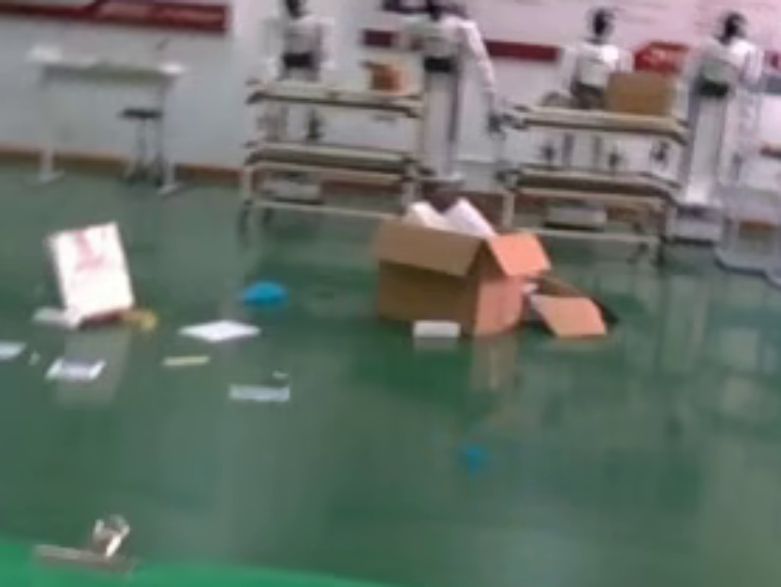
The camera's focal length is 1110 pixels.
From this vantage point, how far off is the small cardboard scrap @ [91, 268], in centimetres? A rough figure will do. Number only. 415
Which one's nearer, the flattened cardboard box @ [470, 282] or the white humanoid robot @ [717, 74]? flattened cardboard box
